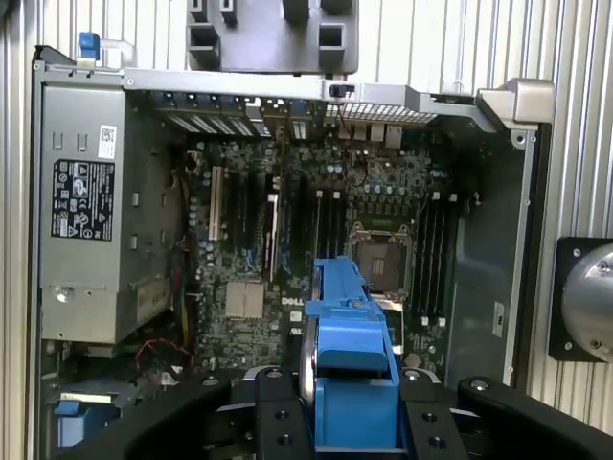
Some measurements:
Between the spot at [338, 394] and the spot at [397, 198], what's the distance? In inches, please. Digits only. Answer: 14.9
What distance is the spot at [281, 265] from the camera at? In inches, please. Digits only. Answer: 18.2
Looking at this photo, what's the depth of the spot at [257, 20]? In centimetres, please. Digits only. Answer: 45.0
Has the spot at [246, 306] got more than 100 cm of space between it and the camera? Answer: no
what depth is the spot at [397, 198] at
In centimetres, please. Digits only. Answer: 45.8
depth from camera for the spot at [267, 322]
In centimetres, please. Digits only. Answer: 46.7
